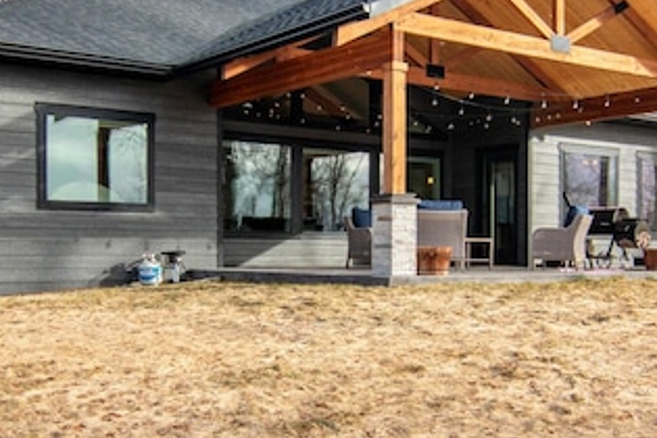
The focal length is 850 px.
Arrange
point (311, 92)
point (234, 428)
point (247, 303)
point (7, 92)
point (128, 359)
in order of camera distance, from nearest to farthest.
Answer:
point (234, 428) → point (128, 359) → point (247, 303) → point (7, 92) → point (311, 92)

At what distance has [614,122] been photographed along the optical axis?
46.7 ft

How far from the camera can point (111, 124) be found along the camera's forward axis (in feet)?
33.0

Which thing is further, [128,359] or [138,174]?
[138,174]

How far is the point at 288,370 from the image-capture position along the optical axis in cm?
477

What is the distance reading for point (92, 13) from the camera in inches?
433

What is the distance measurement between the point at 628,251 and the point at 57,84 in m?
9.28

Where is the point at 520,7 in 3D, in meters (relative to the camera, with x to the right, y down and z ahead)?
(2.07, -2.28, 9.13)

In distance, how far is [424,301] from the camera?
705 cm

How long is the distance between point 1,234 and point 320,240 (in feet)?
14.6

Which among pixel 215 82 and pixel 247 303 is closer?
pixel 247 303

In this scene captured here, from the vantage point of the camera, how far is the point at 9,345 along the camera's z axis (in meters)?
5.64

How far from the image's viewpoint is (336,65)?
9.05 metres

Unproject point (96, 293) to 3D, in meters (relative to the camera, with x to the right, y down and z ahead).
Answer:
(-2.39, 0.77, 8.84)

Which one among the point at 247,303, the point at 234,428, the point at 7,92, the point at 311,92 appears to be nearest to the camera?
the point at 234,428

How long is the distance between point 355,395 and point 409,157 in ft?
31.8

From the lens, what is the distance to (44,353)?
5.30 meters

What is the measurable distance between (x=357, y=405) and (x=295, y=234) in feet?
25.8

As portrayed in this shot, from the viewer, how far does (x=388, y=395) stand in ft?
14.0

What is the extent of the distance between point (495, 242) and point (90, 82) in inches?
273

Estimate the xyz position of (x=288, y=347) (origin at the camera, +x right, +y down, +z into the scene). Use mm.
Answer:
(-250, 819, 5407)

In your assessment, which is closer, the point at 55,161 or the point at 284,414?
the point at 284,414

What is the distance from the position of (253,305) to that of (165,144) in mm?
3882
